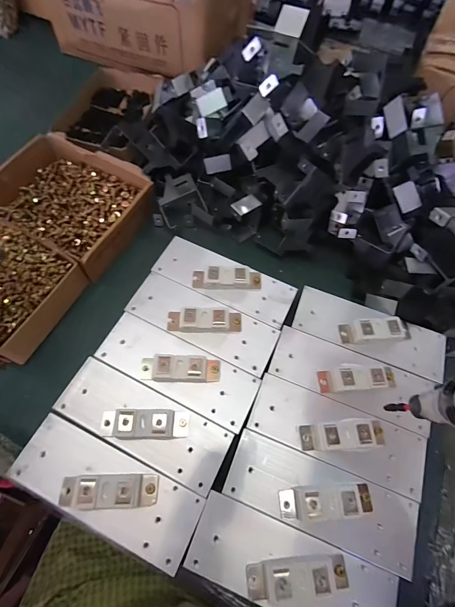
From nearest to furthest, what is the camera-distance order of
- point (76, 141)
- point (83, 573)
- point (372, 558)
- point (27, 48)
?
point (372, 558), point (83, 573), point (76, 141), point (27, 48)

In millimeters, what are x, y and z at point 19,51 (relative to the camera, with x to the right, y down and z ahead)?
(-470, -570, 703)

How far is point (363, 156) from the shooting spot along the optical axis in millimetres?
384

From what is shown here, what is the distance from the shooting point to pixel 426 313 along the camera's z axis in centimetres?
40.8

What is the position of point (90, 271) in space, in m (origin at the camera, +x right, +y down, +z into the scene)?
(-0.190, -0.044, 0.430)

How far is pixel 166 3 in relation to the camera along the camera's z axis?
21.08 inches

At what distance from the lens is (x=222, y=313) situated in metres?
0.373

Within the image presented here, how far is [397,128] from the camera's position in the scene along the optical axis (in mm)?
380

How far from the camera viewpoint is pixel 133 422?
1.039 feet

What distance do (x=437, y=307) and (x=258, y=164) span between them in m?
0.338

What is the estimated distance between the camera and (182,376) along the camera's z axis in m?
0.339

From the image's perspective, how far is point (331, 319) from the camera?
39.4cm

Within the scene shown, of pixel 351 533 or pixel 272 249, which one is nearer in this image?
pixel 351 533

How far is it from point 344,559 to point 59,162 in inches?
26.09

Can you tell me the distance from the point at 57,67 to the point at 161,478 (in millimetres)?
868

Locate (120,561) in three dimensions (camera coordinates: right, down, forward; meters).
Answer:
(-0.153, 0.369, 0.445)

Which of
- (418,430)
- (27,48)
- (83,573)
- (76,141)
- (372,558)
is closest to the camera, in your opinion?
(372,558)

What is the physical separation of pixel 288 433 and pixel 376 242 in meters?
0.314

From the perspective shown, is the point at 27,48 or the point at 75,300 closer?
the point at 75,300

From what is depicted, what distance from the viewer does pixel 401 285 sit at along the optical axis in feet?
1.451

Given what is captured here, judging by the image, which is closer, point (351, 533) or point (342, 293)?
point (351, 533)

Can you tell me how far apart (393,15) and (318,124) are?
0.853 metres

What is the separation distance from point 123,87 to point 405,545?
0.837 m
